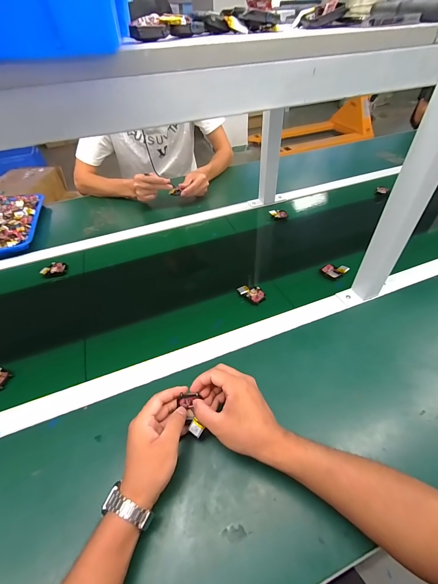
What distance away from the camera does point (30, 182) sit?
1908 mm

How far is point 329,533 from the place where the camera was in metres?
0.318

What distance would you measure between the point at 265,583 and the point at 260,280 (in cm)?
80.3

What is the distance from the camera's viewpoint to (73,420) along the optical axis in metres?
0.425

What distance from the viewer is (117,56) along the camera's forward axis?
0.673ft

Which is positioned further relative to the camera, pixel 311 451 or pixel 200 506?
pixel 200 506

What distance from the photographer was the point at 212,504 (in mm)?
349

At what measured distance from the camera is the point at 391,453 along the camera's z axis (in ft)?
1.232

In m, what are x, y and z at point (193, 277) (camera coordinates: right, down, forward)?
(-0.112, -0.068, 1.223)

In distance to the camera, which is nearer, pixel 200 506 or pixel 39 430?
pixel 200 506

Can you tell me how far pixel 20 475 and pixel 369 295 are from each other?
642mm

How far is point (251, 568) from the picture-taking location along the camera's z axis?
31.0 cm

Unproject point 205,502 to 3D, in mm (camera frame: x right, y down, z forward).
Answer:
(-17, 265, 350)

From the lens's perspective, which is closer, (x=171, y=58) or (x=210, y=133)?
(x=171, y=58)

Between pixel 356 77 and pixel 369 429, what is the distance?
44.8 cm

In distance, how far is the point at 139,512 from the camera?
0.304 meters

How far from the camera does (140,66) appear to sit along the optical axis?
21.5cm

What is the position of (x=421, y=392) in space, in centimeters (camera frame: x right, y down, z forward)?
(31.4, 15.4, 41.8)

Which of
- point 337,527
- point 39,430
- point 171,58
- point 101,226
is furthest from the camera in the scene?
point 101,226

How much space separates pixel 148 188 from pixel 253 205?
31.3 cm

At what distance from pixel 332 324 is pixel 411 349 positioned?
0.130 metres

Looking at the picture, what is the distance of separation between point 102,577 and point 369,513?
27.5cm

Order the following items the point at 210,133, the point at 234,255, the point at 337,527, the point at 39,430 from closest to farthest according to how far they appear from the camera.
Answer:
1. the point at 337,527
2. the point at 39,430
3. the point at 210,133
4. the point at 234,255
